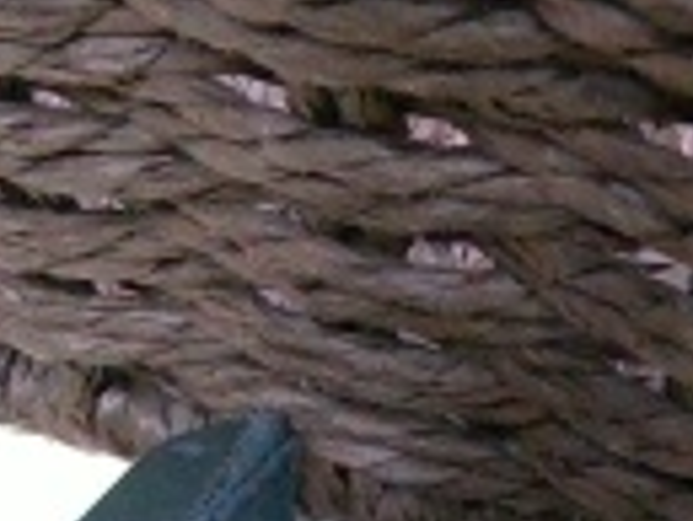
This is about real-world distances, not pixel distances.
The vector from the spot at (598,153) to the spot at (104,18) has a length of 0.03 metres.
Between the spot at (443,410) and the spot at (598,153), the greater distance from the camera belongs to the spot at (443,410).
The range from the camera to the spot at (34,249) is 0.10 metres.
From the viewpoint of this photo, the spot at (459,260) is 0.08 metres away.
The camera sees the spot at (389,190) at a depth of 0.08 metres.
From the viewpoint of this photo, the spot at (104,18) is 0.08 metres away.
